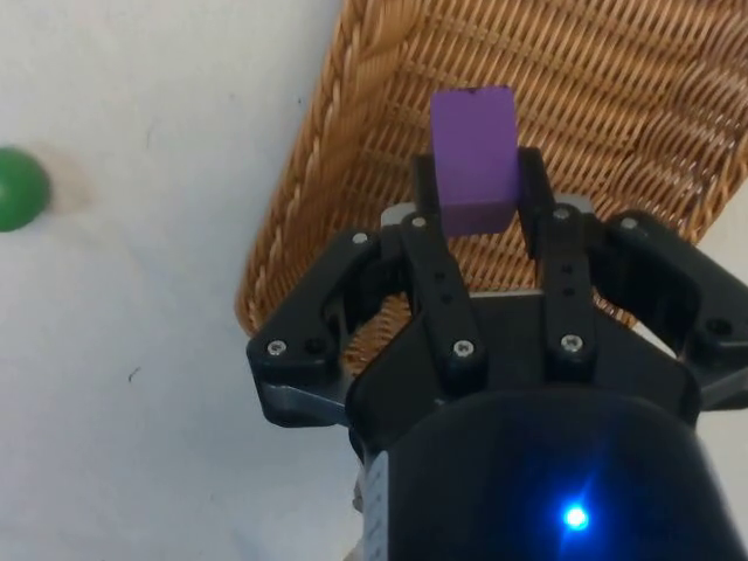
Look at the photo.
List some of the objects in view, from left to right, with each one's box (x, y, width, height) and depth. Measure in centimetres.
green ball: [0, 147, 50, 84], 36.6 cm
brown wicker basket: [236, 0, 512, 334], 35.5 cm

